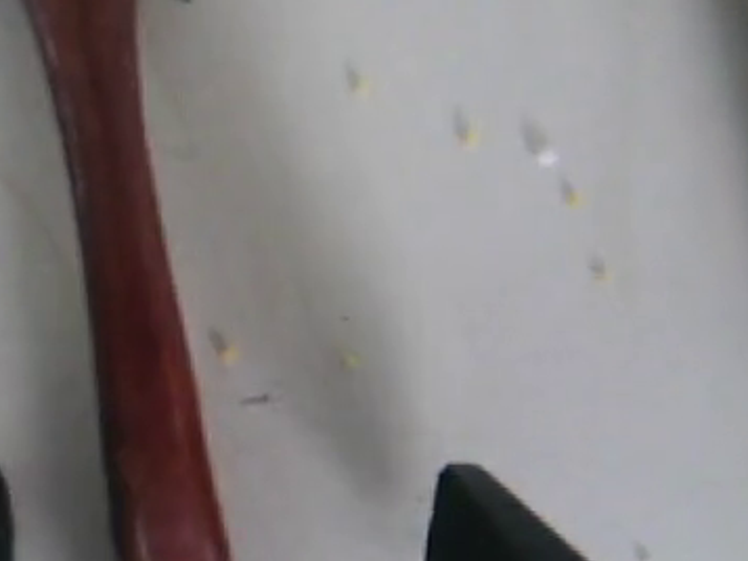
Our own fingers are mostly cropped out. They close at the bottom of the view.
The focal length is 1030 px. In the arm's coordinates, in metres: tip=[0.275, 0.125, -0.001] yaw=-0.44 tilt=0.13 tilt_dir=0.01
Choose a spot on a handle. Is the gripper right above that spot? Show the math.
Handle: pixel (128, 289)
Where the gripper would land: (219, 533)
Offset right in the picture: about -0.010 m
Offset up in the picture: about 0.029 m
Picture right, in the arm's axes = (cos(yaw), sin(yaw)) = (cos(-0.44), sin(-0.44)) = (0.905, -0.426)
Picture up, in the arm's axes = (-sin(yaw), cos(yaw)) = (0.426, 0.905)
Move = offset right * picture right + offset up * picture up = -0.010 * (0.905, -0.426) + 0.029 * (0.426, 0.905) = (0.003, 0.031) m
Goal = tip + move = (0.275, 0.125) + (0.003, 0.031) = (0.278, 0.156) m
Distance to move = sqrt(0.003^2 + 0.031^2) = 0.031 m
Lined up (within 0.02 m)? 0.031 >= 0.02, so no
